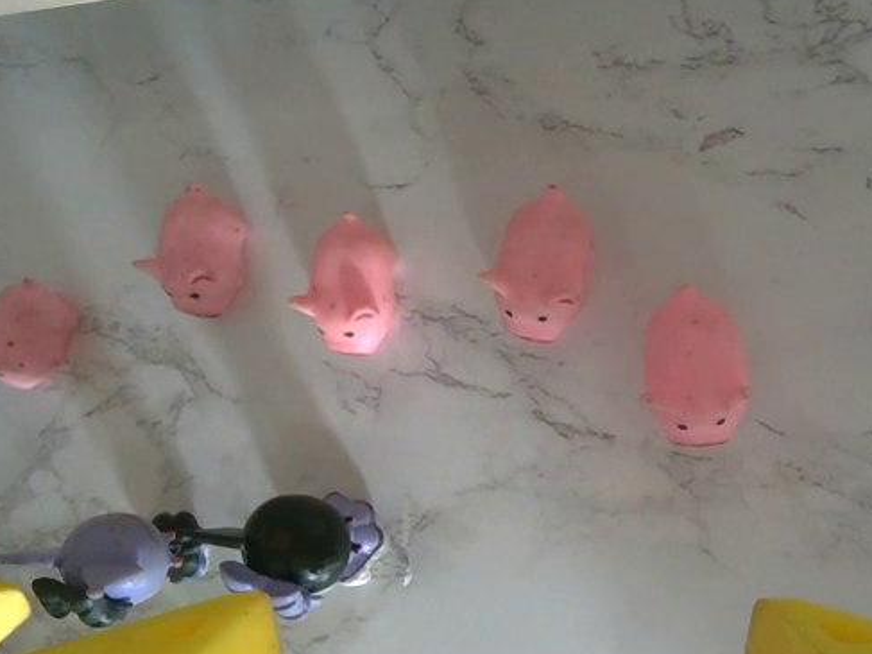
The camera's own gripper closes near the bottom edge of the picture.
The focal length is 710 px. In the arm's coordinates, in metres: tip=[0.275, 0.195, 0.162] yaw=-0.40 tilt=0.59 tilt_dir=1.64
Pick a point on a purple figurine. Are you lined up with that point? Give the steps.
Purple figurine: at (117, 559)
Going straight down, the gripper lands at: (642, 506)
Gap right in the image ≈ -0.172 m
Gap up in the image ≈ -0.020 m
Image right, in the arm's axes = (cos(yaw), sin(yaw)) = (cos(-0.40), sin(-0.40)) = (0.921, -0.389)
Image up, in the arm's axes = (-sin(yaw), cos(yaw)) = (0.389, 0.921)
Move = gap right · image right + gap up · image up = -0.172 · (0.921, -0.389) + (-0.020) · (0.389, 0.921) = (-0.166, 0.048) m
New position = tip + move = (0.275, 0.195) + (-0.166, 0.048) = (0.109, 0.243) m
Length of the move = √((-0.166)² + 0.048²) = 0.173 m
Lined up (within 0.02 m)? 0.173 ≥ 0.02, so no
